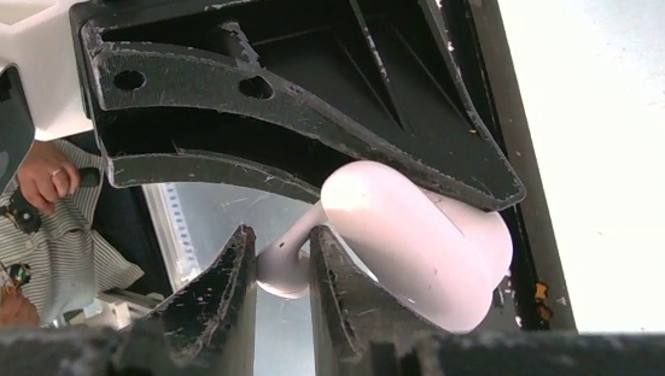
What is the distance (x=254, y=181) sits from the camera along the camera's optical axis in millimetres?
174

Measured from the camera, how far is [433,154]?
0.149m

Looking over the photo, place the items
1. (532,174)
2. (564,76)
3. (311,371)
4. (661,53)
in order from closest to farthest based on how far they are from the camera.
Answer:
(661,53), (564,76), (532,174), (311,371)

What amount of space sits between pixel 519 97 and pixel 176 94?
230 mm

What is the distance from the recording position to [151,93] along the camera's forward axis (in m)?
0.133

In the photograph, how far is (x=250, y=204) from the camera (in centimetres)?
55.1

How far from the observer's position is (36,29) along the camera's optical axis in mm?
134

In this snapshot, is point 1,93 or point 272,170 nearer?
point 1,93

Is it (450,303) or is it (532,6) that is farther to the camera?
(532,6)

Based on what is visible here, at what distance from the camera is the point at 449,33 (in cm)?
32.5

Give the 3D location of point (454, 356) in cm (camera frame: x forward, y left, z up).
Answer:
(3.5, -0.8, -1.1)

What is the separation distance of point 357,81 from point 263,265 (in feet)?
0.201

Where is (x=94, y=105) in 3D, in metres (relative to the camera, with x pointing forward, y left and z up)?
(0.145, 0.069, 0.024)

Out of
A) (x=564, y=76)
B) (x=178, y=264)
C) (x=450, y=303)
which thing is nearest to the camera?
(x=450, y=303)

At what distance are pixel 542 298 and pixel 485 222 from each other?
225mm

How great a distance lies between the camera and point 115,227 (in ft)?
3.214

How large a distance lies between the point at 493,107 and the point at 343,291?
0.838 feet

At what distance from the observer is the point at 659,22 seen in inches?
9.71

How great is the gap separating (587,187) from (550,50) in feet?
0.252

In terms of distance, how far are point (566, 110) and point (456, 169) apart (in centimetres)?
17.1

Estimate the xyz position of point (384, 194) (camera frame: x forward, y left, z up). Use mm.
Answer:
(132, -13, -2)

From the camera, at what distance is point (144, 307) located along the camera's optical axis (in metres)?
0.854

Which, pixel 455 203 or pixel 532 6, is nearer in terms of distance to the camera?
pixel 455 203
